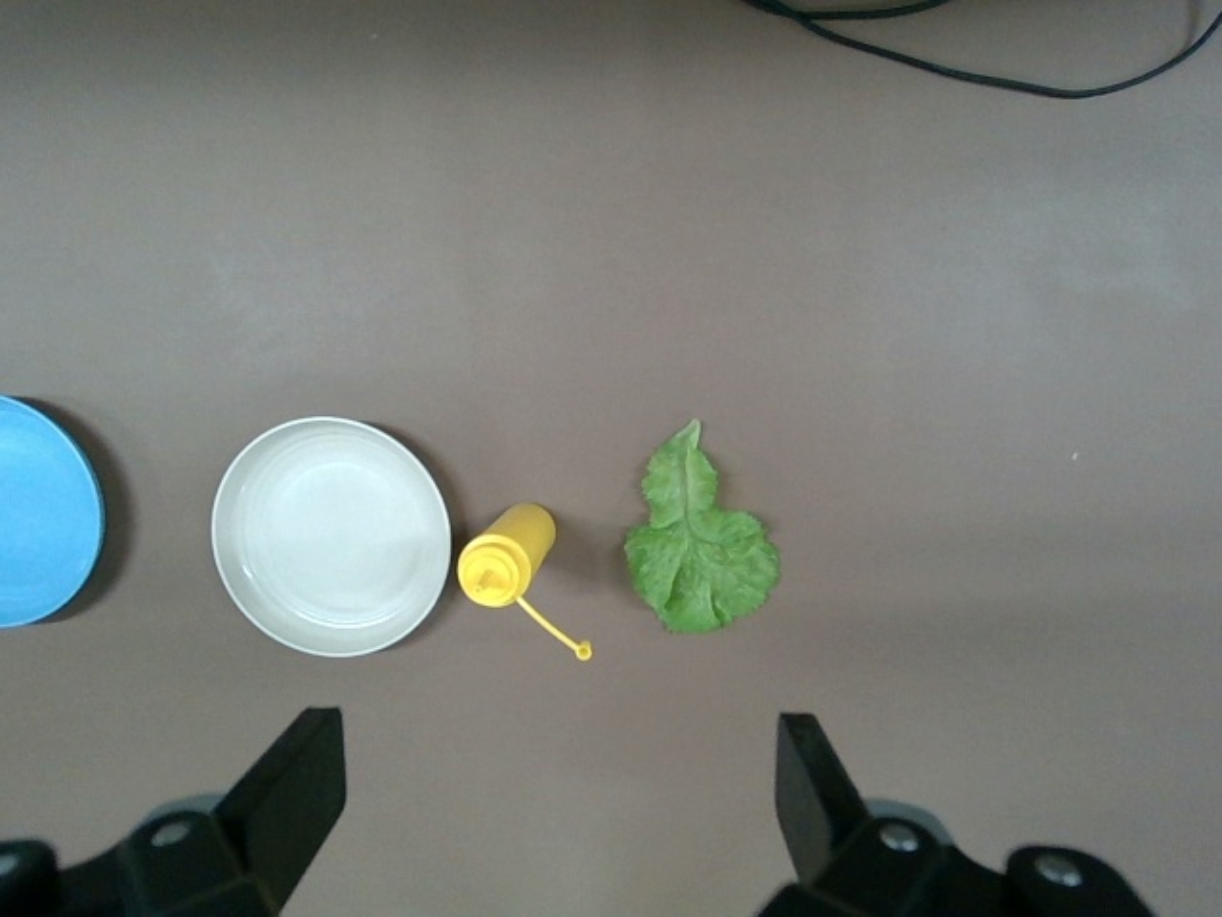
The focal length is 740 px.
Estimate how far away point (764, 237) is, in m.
0.58
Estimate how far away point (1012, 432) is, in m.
0.58
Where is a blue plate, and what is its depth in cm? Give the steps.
Pixel: (39, 511)
Opposite edges: (53, 419), (53, 614)
Span in pixels = 614 - 419 = 195 px
True span ~ 16.1 cm
Depth = focal length * true span / span in pixels = 740 * 16.1 / 195 = 61.1 cm
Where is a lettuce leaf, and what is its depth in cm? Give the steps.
Pixel: (699, 547)
Opposite edges: (645, 470), (735, 617)
Span in pixels = sqrt((735 - 645)**2 + (617 - 470)**2) = 172 px
True span ~ 13.9 cm
Depth = focal length * true span / span in pixels = 740 * 13.9 / 172 = 59.8 cm
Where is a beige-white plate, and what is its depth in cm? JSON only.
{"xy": [333, 535], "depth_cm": 61.9}
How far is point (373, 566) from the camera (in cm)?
61.9
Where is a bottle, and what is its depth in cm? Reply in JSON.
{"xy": [506, 554], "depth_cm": 46.0}
